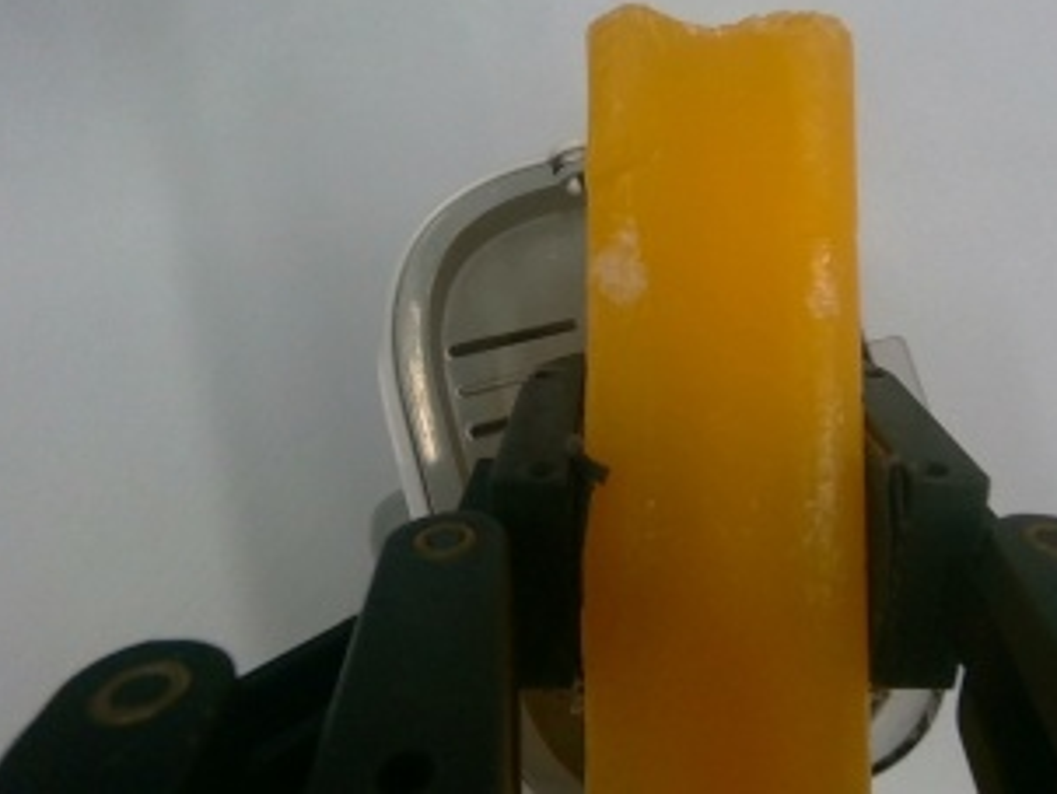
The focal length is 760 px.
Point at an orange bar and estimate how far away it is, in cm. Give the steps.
Pixel: (726, 557)
Edges: (589, 400), (859, 400)
Size in the image = 859 - 589 = 270 px
Real size ~ 2.9 cm
Distance = focal length * real size / size in the image = 760 * 2.9 / 270 = 8.2 cm
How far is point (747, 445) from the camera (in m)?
0.080
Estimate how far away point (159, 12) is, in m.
0.195
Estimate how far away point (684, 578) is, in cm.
7.9
